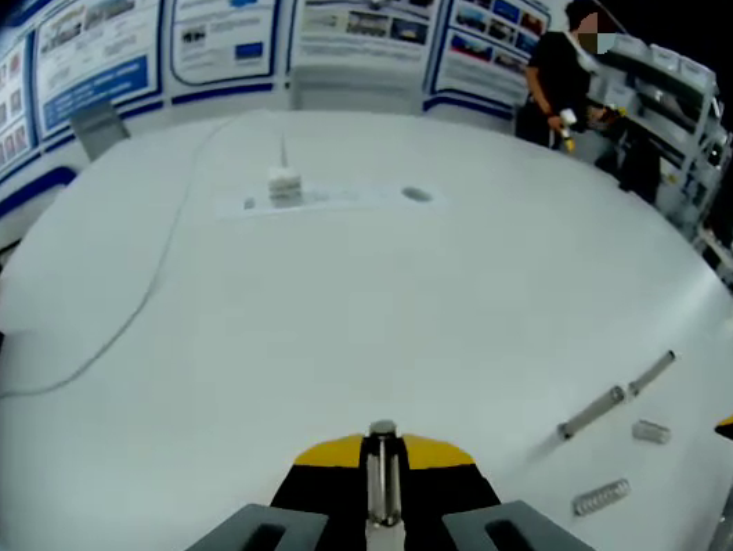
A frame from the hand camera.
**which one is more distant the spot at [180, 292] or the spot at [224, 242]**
The spot at [224, 242].

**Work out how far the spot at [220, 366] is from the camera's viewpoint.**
0.169 m.

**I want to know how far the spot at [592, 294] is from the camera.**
0.279 m.

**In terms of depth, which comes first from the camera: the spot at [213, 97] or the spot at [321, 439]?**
The spot at [321, 439].

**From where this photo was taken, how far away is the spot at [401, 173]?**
0.433 m.

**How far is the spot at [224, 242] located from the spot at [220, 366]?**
0.136 m.

